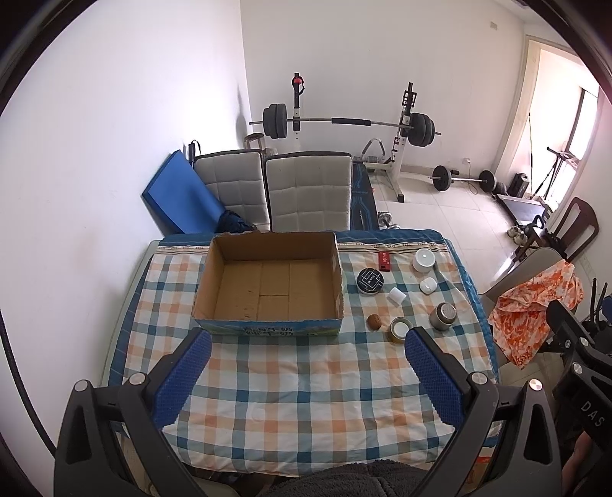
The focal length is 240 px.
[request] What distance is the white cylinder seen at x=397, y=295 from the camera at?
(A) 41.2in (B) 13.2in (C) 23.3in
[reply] C
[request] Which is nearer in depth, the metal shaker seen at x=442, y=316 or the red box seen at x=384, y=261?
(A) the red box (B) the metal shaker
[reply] B
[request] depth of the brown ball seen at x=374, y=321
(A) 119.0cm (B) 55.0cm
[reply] B
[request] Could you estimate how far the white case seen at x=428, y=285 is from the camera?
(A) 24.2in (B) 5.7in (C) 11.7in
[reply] A
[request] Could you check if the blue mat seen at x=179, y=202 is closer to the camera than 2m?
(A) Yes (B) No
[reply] A
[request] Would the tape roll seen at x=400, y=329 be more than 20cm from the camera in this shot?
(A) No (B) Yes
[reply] B
